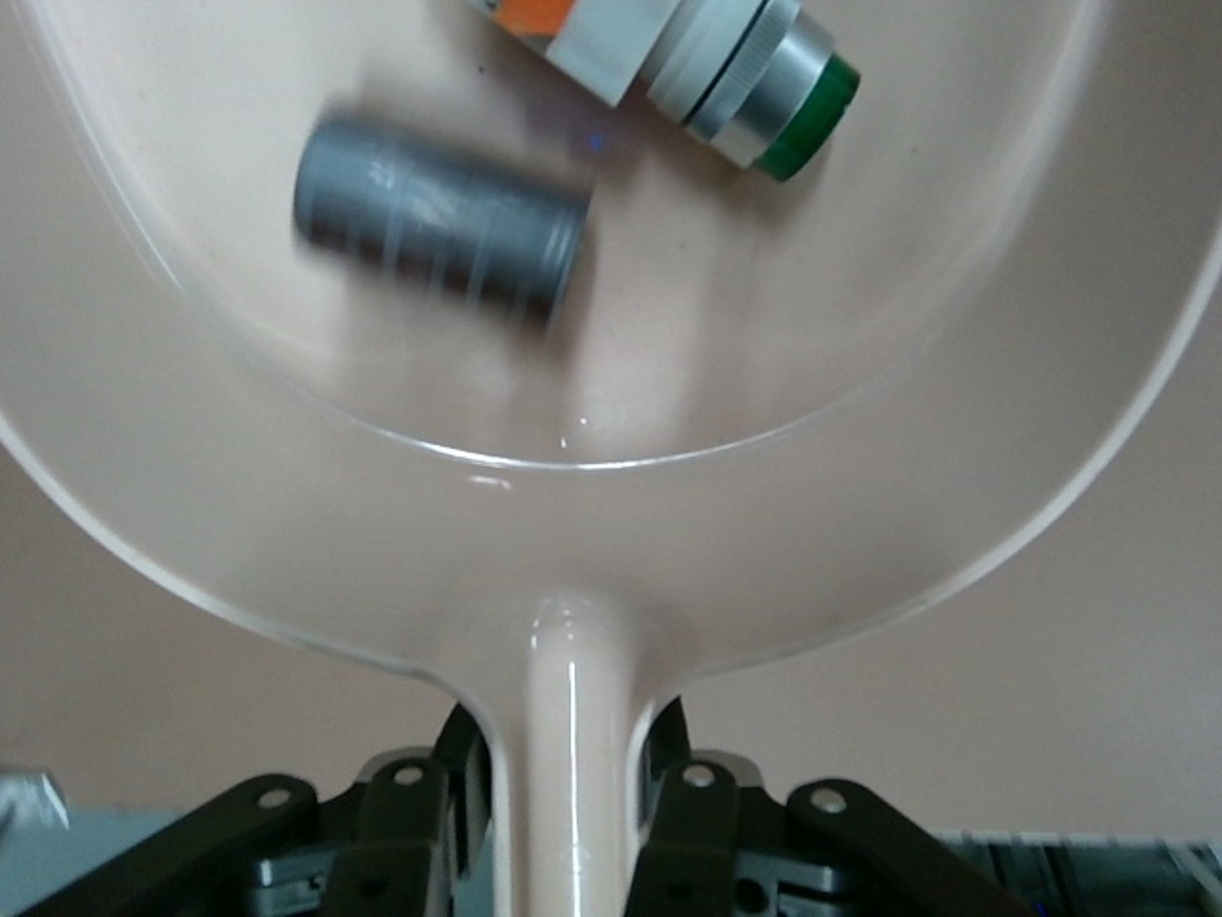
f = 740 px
<question>Verify: width of the cylinder > 5 cm?</question>
<answer>No.</answer>
<question>How far off is the cylinder from whoever took this picture? Measure in centimeters. A rough figure will do. Just the number.</question>
<answer>15</answer>
<question>How long is the cylinder, measured along its longest visible side? Measure in centimeters. A rough figure will do. Just the number.</question>
<answer>6</answer>
<question>Give an estimate of the distance between the cylinder located at [442, 214] and the pan located at [571, 514]. Measure in centimeters. A rough figure will do. Just the number.</question>
<answer>7</answer>
